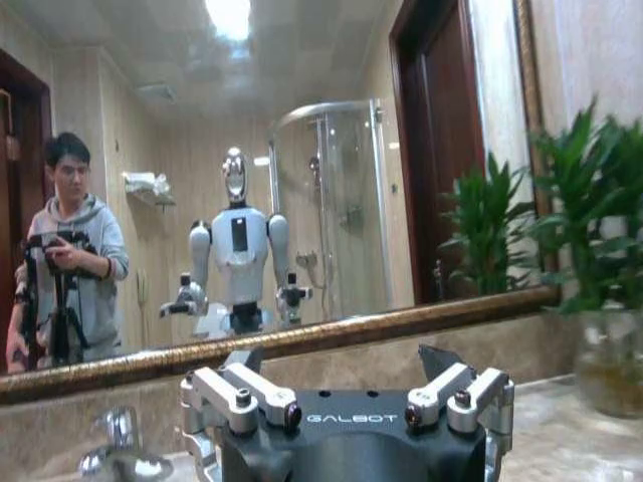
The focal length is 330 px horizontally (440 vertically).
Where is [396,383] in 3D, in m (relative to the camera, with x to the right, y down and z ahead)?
(0.166, 0.241, 0.753)

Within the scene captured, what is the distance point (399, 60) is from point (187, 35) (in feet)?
4.485

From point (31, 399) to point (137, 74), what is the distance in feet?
7.286

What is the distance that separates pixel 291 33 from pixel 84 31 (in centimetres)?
126.1

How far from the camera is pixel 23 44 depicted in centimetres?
184.8

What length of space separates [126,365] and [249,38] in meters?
1.891

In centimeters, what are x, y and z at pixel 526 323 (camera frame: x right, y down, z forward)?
(49.4, 14.6, 79.2)

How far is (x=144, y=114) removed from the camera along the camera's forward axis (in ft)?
8.274

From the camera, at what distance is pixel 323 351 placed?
0.751 metres

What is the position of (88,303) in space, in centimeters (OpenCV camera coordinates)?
(-117.3, 22.4, 161.5)

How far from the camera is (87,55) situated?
2060 mm

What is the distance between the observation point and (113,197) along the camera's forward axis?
6.638 feet

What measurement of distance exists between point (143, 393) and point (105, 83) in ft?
6.700

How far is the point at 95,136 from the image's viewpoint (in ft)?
6.587

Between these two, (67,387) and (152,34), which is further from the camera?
(152,34)

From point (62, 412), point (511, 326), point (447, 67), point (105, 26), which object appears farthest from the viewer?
point (105, 26)

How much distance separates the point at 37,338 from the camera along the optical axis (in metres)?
1.532

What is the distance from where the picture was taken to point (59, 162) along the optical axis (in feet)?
5.082

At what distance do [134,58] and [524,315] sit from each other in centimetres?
252.1

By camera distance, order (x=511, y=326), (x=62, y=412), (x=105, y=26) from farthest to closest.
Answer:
(x=105, y=26) → (x=511, y=326) → (x=62, y=412)

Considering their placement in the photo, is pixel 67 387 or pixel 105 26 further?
pixel 105 26

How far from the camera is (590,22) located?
0.812m

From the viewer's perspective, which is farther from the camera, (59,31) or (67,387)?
(59,31)
